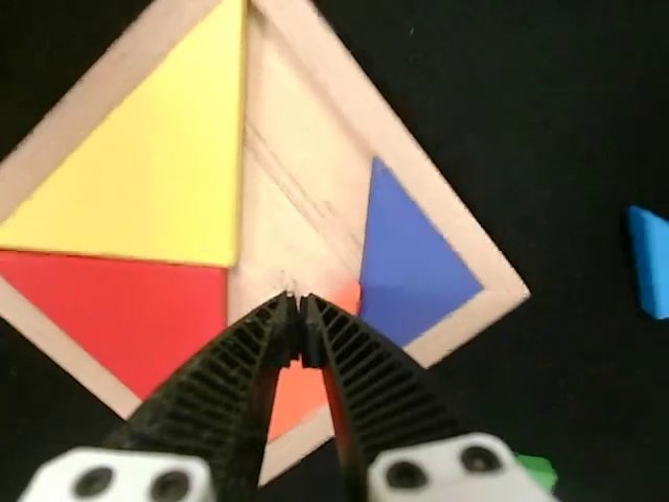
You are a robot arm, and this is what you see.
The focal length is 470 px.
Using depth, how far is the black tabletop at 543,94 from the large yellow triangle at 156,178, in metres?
approximately 0.100m

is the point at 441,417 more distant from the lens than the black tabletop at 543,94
no

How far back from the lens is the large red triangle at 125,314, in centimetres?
approximately 13.2cm

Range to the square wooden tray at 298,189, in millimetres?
approximately 126mm

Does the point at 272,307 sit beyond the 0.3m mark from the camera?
no

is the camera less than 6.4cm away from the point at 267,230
no

